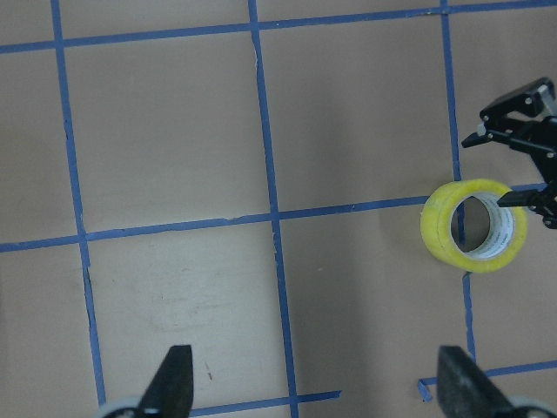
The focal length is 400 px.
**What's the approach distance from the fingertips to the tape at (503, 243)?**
0.330 metres

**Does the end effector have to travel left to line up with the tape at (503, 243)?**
no

